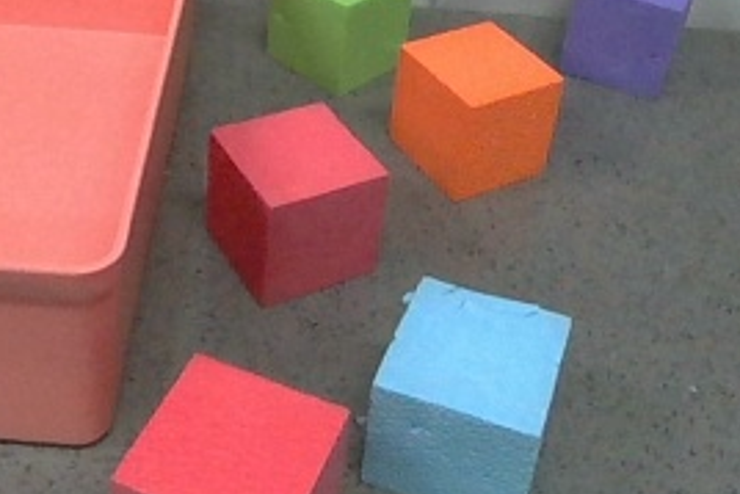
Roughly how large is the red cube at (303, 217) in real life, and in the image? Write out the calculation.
Physical size: about 8.3 cm
Endpoints: (270, 114), (325, 287)
Size in pixels = sqrt((325 - 270)^2 + (287 - 114)^2) = 182 px
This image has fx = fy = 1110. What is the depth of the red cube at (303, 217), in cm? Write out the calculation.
Depth = focal length * physical size / size in pixels = 1110 * 8.3 / 182 = 50.6 cm
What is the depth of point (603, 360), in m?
0.477
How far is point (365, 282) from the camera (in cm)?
50.8
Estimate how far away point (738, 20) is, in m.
0.727
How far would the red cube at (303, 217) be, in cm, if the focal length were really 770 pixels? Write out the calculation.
Depth = focal length * physical size / size in pixels = 770 * 8.3 / 182 = 35.1 cm
